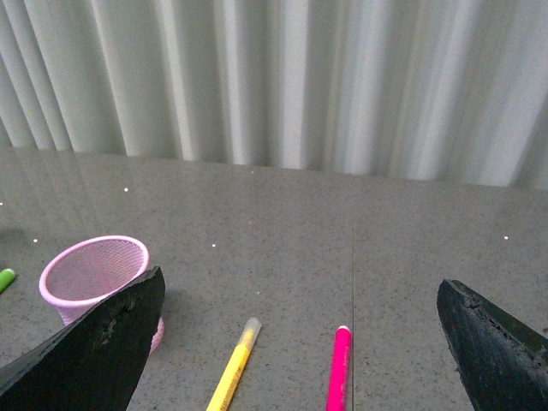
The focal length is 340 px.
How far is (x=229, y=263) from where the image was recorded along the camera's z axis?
44.9 centimetres

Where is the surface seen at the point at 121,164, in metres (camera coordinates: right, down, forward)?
(-0.321, -0.094, 0.714)

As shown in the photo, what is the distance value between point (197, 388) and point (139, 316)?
0.258m

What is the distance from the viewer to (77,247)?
329mm

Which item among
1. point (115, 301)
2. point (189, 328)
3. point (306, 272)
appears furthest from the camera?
point (306, 272)

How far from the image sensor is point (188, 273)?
1.417 ft

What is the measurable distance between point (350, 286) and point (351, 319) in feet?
0.171

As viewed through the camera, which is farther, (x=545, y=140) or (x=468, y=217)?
(x=545, y=140)

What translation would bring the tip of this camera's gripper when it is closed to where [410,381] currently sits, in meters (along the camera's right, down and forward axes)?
(0.117, 0.134, 0.208)

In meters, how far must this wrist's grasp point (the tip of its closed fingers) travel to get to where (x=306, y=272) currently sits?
0.341

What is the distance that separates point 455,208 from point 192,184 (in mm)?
470

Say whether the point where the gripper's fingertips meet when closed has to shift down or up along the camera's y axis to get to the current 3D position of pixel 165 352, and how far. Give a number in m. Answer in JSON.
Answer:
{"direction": "down", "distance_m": 0.118}

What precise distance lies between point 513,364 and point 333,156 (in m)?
0.660

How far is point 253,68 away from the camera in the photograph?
63.9cm

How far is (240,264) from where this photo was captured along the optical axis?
449mm

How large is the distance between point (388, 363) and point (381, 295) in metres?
0.090

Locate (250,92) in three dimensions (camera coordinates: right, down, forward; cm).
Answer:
(-4.5, -22.7, 66.1)

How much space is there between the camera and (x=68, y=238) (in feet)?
1.629

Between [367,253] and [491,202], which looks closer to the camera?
[367,253]

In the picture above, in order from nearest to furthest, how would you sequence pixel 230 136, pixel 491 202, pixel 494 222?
pixel 494 222
pixel 491 202
pixel 230 136

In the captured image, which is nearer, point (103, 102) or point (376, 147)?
point (376, 147)

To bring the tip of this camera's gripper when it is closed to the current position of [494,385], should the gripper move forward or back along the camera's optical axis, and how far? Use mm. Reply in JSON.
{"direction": "back", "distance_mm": 23}

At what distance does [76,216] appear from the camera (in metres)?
0.548

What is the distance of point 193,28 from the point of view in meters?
0.618

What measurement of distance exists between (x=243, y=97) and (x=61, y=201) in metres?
0.378

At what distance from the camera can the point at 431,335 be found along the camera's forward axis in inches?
13.86

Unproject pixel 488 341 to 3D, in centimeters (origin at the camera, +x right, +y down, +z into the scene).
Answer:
(5.0, 3.1, 7.9)
